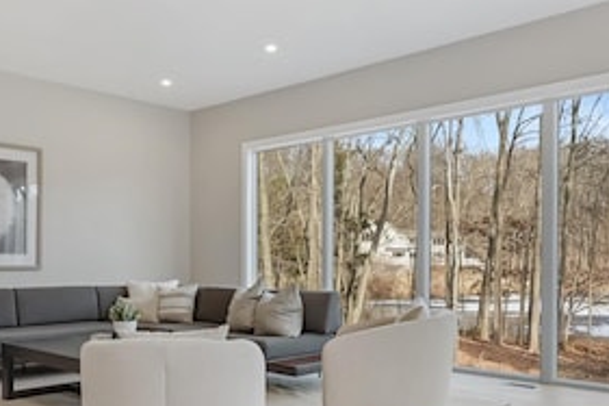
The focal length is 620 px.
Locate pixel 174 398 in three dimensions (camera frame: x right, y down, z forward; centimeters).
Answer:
(-48, 71, 219)

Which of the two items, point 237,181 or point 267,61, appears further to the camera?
point 237,181

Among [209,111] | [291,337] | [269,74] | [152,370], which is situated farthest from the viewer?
[209,111]

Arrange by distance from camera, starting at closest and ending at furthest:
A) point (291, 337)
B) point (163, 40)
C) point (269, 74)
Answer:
point (291, 337)
point (163, 40)
point (269, 74)

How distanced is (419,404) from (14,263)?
4.53 metres

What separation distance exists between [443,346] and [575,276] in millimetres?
2124

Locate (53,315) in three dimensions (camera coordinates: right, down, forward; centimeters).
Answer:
(-237, 107, 566)

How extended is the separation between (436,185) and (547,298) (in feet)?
4.74

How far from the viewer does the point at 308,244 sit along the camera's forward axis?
6.92 meters

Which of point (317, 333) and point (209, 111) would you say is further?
point (209, 111)

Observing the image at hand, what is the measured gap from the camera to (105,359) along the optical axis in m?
2.22

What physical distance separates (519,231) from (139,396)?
4.04 m

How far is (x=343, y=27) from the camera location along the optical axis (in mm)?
5376

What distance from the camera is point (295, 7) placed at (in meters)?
4.97

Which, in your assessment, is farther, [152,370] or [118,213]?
[118,213]

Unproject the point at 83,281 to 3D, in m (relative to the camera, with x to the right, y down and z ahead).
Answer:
(-2.47, 0.88, 6.77)

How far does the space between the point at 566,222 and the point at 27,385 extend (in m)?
4.47

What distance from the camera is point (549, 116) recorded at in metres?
5.32

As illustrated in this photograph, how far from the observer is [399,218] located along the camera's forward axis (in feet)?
20.3

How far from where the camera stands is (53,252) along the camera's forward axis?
6.50m

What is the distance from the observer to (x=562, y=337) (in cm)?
509

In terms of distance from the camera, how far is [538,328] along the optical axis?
17.0 ft

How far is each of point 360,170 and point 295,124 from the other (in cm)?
96
